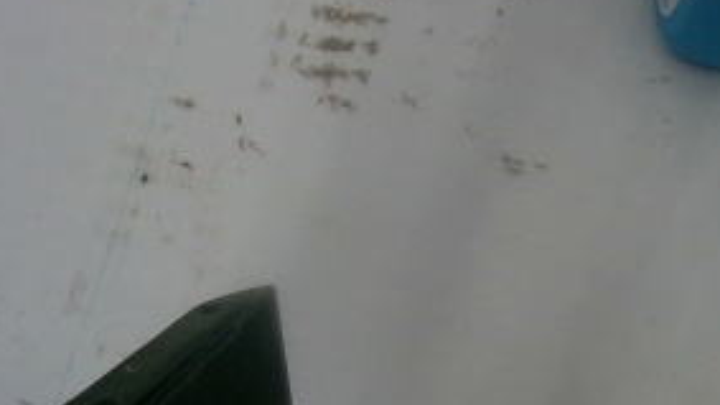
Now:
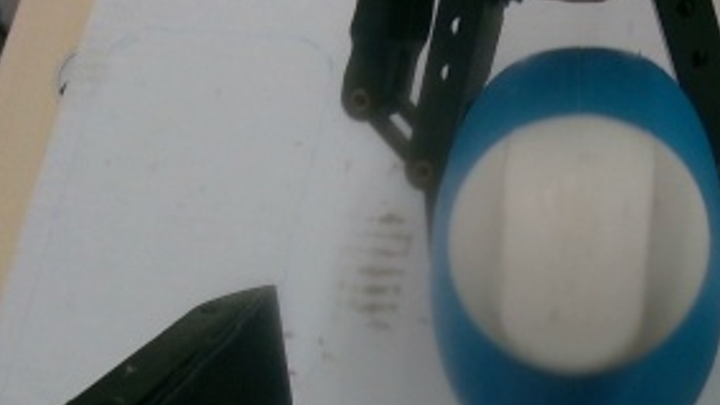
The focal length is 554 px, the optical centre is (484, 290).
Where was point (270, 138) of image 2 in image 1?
out of view
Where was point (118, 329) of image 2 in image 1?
out of view
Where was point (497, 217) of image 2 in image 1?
moved
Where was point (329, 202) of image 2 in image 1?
out of view
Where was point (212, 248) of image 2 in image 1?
out of view
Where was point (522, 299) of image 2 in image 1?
moved
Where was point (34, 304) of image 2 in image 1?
out of view
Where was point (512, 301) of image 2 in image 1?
moved
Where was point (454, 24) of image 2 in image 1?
moved
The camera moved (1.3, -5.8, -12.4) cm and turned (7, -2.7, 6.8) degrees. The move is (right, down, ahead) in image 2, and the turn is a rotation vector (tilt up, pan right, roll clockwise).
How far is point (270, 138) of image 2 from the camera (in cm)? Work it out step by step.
In image 1: out of view, so can't triangulate
Estimated depth ≈ 36.7 cm
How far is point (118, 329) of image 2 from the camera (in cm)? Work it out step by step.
In image 1: out of view, so can't triangulate
Estimated depth ≈ 35.8 cm
